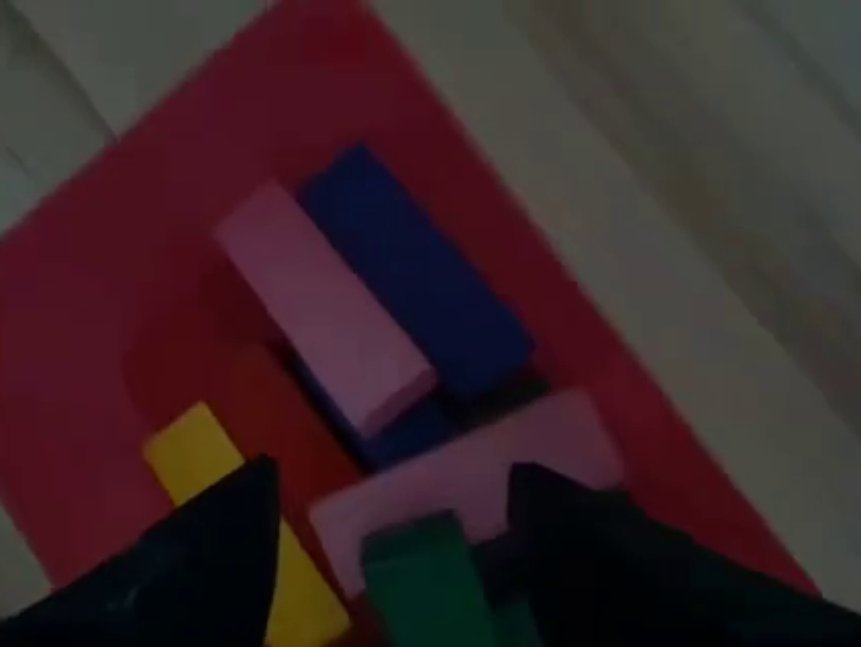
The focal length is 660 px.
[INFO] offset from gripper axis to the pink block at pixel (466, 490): Right by 2 centimeters, then down by 3 centimeters.
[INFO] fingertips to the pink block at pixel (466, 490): 5 centimeters.
